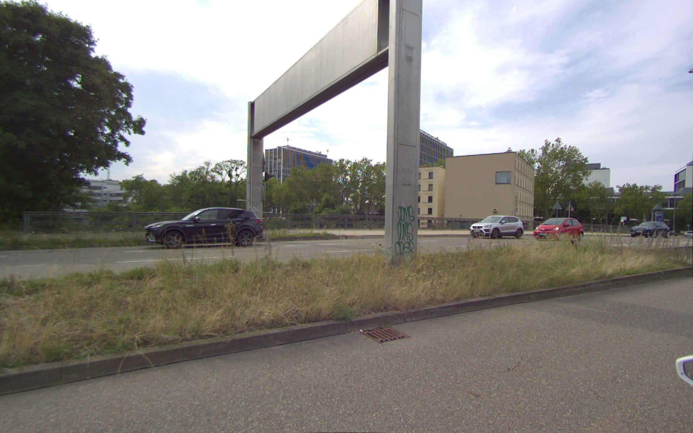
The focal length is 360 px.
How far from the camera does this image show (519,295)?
674cm

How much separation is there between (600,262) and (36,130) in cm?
2410

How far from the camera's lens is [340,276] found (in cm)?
642

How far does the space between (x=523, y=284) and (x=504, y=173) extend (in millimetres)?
66490

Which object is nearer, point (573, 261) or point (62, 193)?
point (573, 261)

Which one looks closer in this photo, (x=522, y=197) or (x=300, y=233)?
(x=300, y=233)

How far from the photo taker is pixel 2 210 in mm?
17872

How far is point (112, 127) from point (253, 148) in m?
9.25

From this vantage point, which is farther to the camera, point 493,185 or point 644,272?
point 493,185

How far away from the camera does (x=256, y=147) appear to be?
1886 centimetres

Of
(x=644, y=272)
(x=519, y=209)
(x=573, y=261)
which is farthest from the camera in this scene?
(x=519, y=209)

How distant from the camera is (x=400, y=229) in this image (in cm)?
830

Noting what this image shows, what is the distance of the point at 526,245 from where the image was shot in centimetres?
1164

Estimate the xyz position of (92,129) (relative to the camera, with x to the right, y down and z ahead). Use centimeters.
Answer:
(-1558, -524, 2159)

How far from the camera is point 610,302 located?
6.88 m

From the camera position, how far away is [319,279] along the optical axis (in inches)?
215

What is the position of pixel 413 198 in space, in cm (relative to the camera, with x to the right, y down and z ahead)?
(155, -48, 851)

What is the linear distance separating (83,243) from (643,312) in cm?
1823

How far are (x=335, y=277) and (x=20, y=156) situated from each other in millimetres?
21462

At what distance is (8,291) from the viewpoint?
4.99 m

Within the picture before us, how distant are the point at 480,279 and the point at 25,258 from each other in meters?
11.8

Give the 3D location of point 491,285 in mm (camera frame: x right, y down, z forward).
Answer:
(2705, 1222, 6755)

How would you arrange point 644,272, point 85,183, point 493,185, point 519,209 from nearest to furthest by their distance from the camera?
point 644,272
point 85,183
point 493,185
point 519,209
